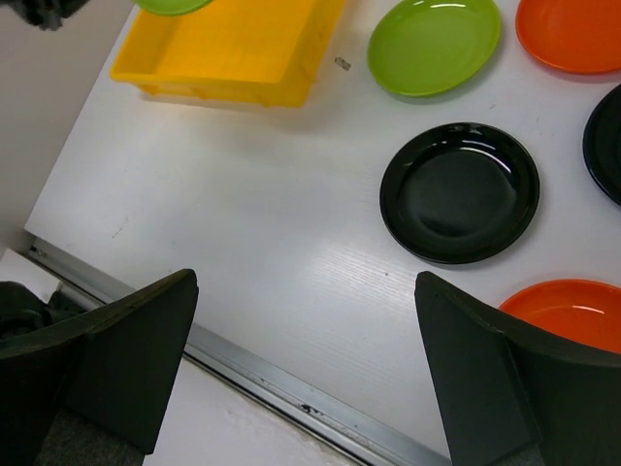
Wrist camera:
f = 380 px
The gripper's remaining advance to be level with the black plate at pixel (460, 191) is 20.0 cm.
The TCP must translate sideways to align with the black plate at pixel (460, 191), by 14.9 cm to the right.
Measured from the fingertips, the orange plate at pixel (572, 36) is 41.5 cm away.
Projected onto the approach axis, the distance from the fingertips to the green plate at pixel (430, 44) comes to 38.0 cm.
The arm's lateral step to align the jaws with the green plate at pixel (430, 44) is 13.6 cm to the right.
